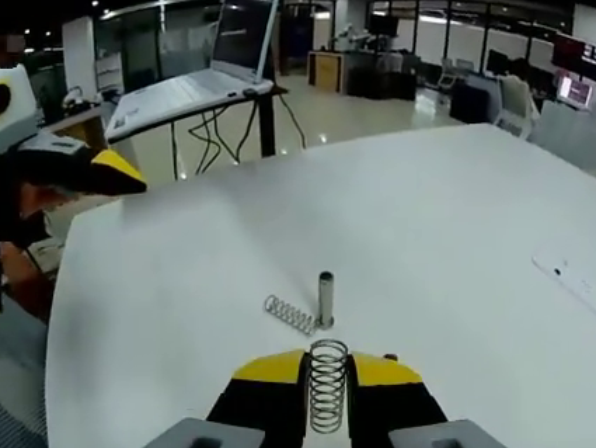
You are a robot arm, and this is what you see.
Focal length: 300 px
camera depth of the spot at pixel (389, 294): 279 millimetres
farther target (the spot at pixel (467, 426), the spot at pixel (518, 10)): the spot at pixel (518, 10)
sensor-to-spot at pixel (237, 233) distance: 368 millimetres
